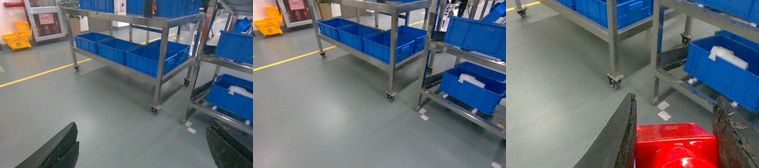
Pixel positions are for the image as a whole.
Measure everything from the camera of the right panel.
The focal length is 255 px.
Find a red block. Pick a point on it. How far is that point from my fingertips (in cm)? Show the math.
Where the fingertips would meet: at (670, 106), depth: about 10.1 cm
Red block: at (677, 159), depth: about 8.4 cm
Ahead = object depth - fingertip depth = 8.4 - 10.1 = -1.7 cm
Right of the fingertips: about 0.1 cm
Down from the fingertips: about 1.4 cm
Straight-line distance = sqrt(ahead^2 + right^2 + down^2) = sqrt((-1.7)^2 + 0.1^2 + 1.4^2) = 2.2 cm
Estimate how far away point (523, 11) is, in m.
2.508
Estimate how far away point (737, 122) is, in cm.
8.3
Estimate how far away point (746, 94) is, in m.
1.135
